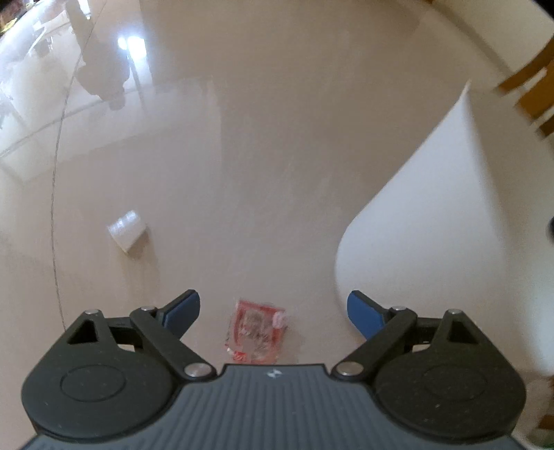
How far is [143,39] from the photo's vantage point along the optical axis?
45.2cm

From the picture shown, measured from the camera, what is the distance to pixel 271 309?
307mm

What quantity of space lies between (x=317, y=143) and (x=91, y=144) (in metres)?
0.394

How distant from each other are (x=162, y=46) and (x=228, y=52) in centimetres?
17.5

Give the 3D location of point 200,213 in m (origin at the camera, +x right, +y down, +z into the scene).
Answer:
(-0.102, -0.029, 0.334)

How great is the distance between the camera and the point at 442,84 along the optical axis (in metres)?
0.554

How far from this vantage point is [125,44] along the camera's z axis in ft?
1.449

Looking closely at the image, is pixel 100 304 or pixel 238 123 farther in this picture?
pixel 238 123

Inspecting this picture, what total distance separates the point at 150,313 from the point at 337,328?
0.275 m

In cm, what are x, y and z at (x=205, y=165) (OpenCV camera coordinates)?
(-10.3, -10.1, 35.6)

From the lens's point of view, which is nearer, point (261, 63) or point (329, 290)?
point (329, 290)

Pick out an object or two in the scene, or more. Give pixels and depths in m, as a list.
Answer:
- small white box [127,230]: 0.300 m

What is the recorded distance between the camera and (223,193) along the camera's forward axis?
1.138ft

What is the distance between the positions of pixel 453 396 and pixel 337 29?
834 mm

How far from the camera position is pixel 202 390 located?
52mm

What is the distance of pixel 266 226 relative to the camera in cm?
34.2

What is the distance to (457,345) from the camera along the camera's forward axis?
0.200 ft

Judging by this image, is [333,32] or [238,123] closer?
[238,123]
